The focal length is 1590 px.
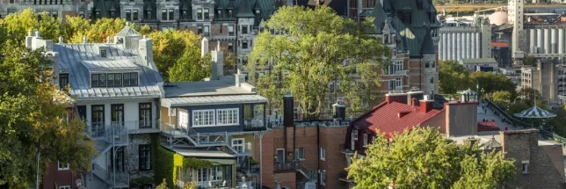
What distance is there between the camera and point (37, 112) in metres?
54.0

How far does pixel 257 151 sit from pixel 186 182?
595cm

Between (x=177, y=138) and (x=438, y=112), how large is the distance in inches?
416

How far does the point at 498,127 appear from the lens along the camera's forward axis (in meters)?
69.4

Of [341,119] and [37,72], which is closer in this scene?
[37,72]

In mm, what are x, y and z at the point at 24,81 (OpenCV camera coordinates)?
(-8872, -457, 55043)

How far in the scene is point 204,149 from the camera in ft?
202

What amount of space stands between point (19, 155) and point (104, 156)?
734 cm

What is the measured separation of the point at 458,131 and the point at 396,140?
6.93 meters

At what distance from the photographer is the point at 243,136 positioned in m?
63.3

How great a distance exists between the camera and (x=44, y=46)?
63.4 m

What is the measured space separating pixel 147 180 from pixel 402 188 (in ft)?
39.3

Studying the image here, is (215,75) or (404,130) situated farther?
(215,75)

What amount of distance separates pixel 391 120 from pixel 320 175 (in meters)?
3.76

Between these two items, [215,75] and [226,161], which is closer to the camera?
[226,161]

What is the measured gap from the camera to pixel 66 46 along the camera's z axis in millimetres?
66224

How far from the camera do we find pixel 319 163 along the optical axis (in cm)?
6639

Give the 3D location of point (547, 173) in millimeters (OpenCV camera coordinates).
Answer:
(10293, 3090, 61546)

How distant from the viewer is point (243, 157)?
62.2 m

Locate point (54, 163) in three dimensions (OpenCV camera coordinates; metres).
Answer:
(-8.43, 2.53, 59.33)

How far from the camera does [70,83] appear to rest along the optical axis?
6271 cm
